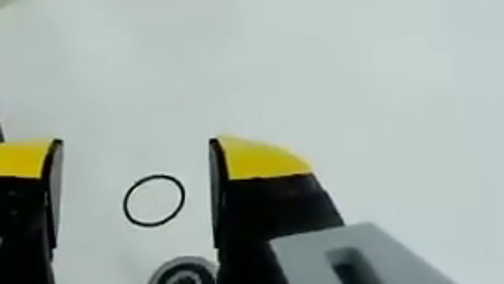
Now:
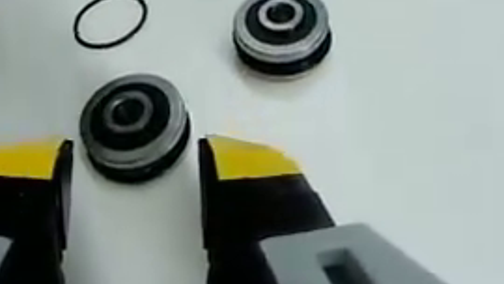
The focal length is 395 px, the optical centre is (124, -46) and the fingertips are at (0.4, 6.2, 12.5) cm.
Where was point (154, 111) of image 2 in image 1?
out of view
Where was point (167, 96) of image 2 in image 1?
[210, 272]
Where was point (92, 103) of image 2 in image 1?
[154, 279]
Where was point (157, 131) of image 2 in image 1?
out of view
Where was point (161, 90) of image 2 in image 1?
[206, 268]
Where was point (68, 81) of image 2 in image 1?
[126, 255]
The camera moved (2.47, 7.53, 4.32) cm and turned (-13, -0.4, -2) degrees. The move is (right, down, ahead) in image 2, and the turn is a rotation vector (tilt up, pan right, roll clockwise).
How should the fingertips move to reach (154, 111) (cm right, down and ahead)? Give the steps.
In image 1: out of view, so can't triangulate
Depth ≈ 13.9 cm
Right of the camera ≈ 1.1 cm
Down from the camera ≈ 5.8 cm
From the fingertips = (right, down, depth) - fingertips = (1.1, 5.8, 13.9) - (0.4, 6.2, 12.5) = (0.7, -0.4, 1.4) cm
Would the fingertips close on that exact spot? maybe
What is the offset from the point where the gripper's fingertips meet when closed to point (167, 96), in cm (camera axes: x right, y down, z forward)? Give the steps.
In image 1: (210, 272)
Lens distortion: too large to triangulate
Depth ≈ 14.3 cm
Right of the camera ≈ 1.6 cm
Down from the camera ≈ 5.4 cm
From the fingertips = (right, down, depth) - fingertips = (1.6, 5.4, 14.3) - (0.4, 6.2, 12.5) = (1.2, -0.8, 1.8) cm
Would the fingertips close on that exact spot? no
